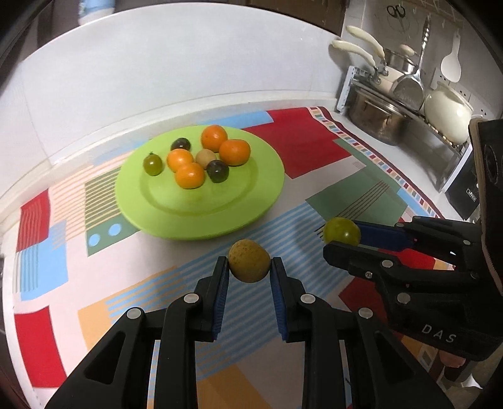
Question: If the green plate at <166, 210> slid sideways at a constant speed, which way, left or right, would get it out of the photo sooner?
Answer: left

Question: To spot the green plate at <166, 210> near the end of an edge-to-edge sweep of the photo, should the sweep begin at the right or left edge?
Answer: right

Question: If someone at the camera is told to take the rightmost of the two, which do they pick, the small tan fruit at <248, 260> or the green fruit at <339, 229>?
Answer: the green fruit

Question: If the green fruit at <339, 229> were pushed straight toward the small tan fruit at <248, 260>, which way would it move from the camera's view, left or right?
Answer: left

